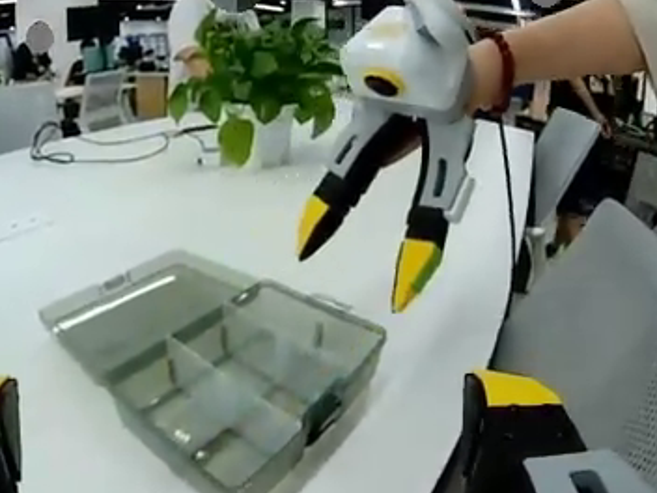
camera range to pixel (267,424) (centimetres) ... 20.8
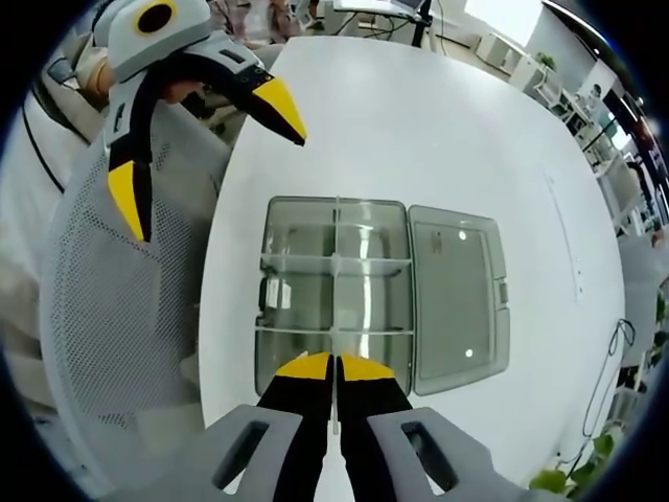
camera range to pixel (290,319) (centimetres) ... 19.1
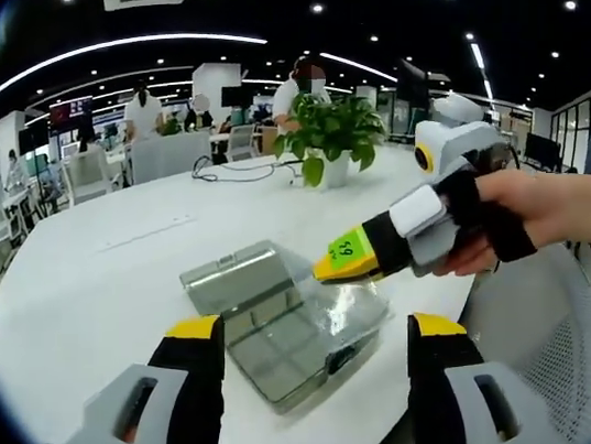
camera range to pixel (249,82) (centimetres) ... 513.0
